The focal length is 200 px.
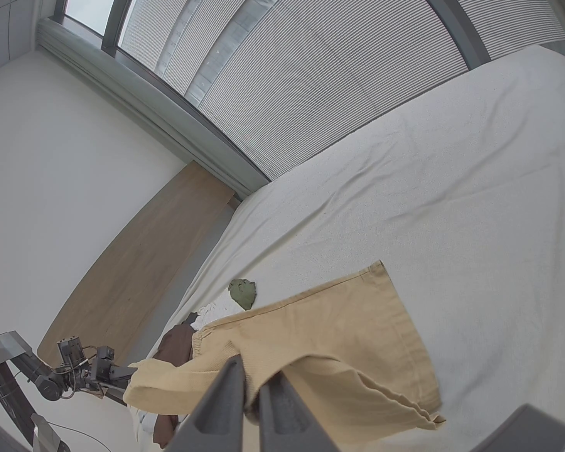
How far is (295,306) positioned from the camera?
1.272 feet

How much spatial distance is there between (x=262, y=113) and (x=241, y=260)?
0.88m

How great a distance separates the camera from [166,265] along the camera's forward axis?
946 millimetres

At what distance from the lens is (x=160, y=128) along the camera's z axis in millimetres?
1130

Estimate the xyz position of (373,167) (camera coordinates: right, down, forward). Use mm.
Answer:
(267, -174, 570)

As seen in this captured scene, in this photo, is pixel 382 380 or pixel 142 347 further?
pixel 142 347

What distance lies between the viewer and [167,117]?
1054 mm

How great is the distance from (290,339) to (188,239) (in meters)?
0.95

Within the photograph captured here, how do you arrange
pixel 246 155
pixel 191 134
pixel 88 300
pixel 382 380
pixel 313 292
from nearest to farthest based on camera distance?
pixel 382 380 → pixel 313 292 → pixel 88 300 → pixel 191 134 → pixel 246 155

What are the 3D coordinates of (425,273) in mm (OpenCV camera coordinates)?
(214, 62, 263)

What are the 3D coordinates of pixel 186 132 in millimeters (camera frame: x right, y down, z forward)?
(-575, -603, 1118)

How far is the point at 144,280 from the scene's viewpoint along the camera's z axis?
84.2 centimetres

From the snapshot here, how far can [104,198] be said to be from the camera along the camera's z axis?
872 millimetres

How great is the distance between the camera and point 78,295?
0.60 m

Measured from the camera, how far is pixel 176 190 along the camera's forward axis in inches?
45.23

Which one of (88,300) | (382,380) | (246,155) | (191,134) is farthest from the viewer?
(246,155)

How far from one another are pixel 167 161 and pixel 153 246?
0.66 metres

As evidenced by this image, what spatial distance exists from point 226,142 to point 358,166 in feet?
2.97

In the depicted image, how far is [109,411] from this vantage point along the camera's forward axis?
0.47m

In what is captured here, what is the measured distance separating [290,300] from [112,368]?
422 millimetres

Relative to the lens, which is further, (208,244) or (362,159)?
(208,244)

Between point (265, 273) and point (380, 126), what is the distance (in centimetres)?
72.1

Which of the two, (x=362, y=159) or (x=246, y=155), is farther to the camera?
(x=246, y=155)
